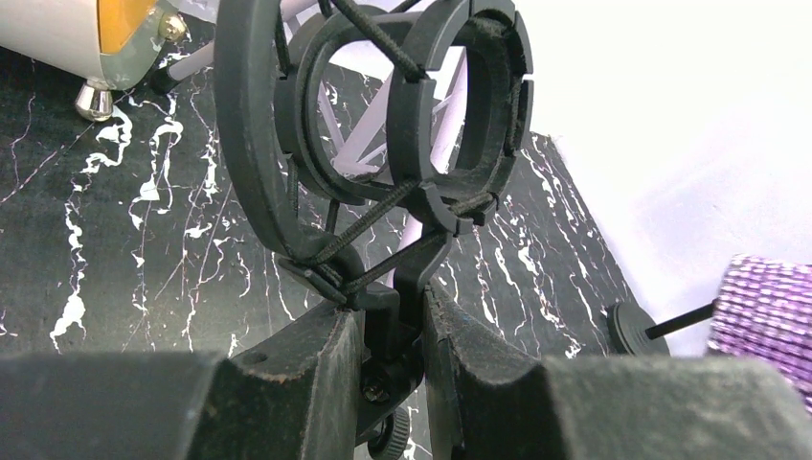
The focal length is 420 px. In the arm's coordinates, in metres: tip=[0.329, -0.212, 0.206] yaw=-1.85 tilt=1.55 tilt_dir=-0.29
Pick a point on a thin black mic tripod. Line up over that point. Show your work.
Thin black mic tripod: at (414, 273)
Going straight down, the gripper lands at: (391, 283)
Gap right in the image ≈ -0.005 m (measured in the arm's xy plane; from this camera angle, the point appears right of the landing spot)
Gap up in the image ≈ -0.010 m (measured in the arm's xy plane; from this camera angle, the point appears above the landing spot)
Image right, in the arm's axes = (cos(yaw), sin(yaw)) = (cos(-1.85), sin(-1.85)) = (-0.276, -0.961)
Image up, in the arm's axes = (-sin(yaw), cos(yaw)) = (0.961, -0.276)
Move = gap right · image right + gap up · image up = -0.005 · (-0.276, -0.961) + (-0.010) · (0.961, -0.276) = (-0.008, 0.008) m
New position = tip + move = (0.329, -0.212) + (-0.008, 0.008) = (0.321, -0.204) m
Length of the move = √((-0.008)² + 0.008²) = 0.011 m
Already lined up (within 0.02 m)? 0.011 < 0.02, so yes
